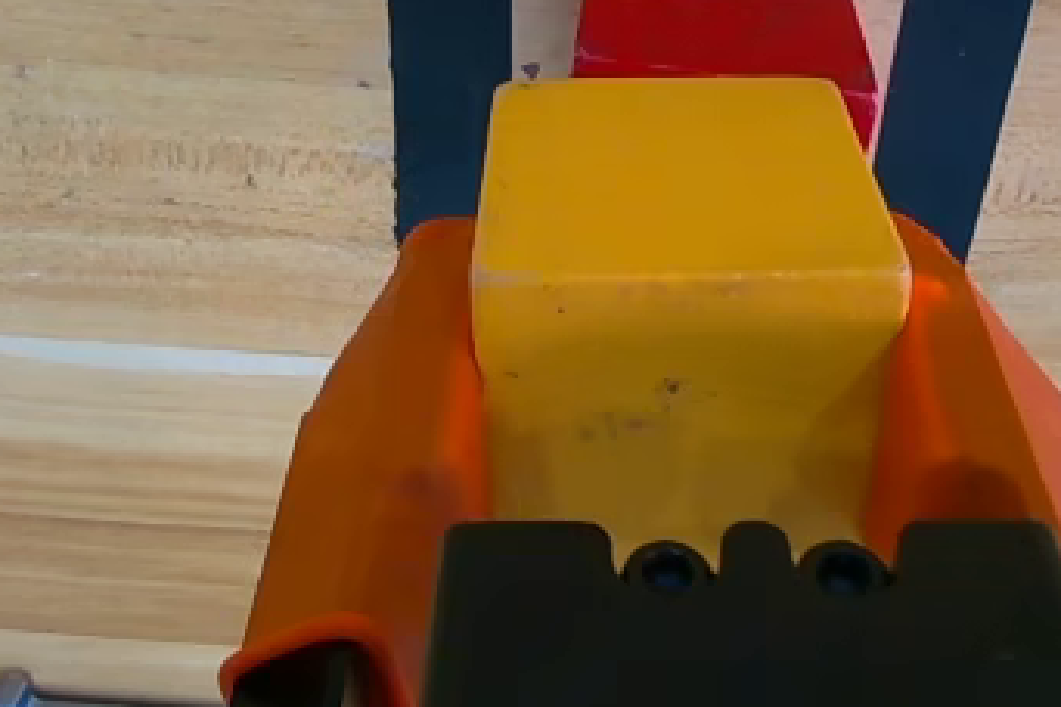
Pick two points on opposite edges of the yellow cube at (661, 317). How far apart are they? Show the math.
True span ≈ 4.2 cm
Opposite edges: (473, 317), (904, 317)
Apparent span = 904 - 473 = 431 px
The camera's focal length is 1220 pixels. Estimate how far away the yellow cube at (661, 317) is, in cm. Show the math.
Distance from the camera = focal length · true span / apparent span = 1220 · 4.2 / 431 = 11.9 cm
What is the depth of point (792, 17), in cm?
17.7
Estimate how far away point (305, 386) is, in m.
0.240
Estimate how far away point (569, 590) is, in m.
0.080
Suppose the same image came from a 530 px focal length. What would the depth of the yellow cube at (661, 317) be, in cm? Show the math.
Distance from the camera = focal length · true span / apparent span = 530 · 4.2 / 431 = 5.2 cm
